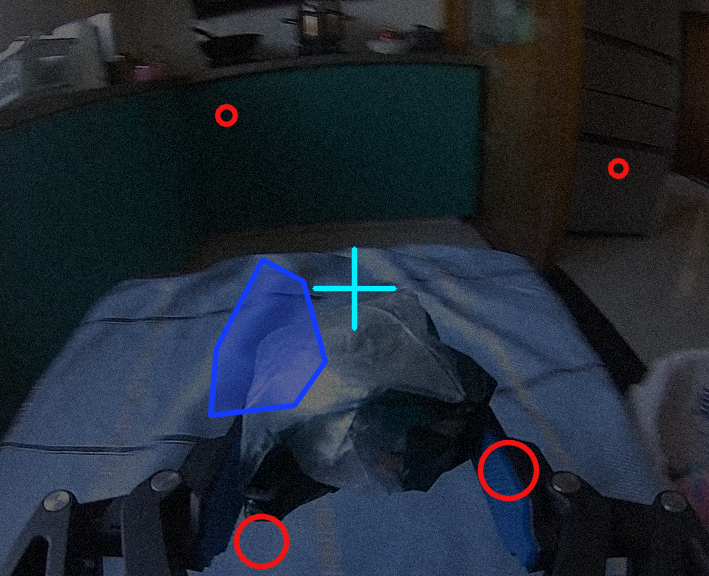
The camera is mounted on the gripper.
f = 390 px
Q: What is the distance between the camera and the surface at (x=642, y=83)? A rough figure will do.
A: 128 centimetres
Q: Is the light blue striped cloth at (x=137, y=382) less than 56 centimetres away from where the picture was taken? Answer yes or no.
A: yes
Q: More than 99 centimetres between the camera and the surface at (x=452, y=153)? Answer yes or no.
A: yes
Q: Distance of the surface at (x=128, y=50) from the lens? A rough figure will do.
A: 166 centimetres
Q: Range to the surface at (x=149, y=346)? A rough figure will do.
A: 34 centimetres
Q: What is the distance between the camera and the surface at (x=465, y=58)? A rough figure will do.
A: 143 centimetres
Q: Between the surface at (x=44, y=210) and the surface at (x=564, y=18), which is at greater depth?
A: the surface at (x=564, y=18)
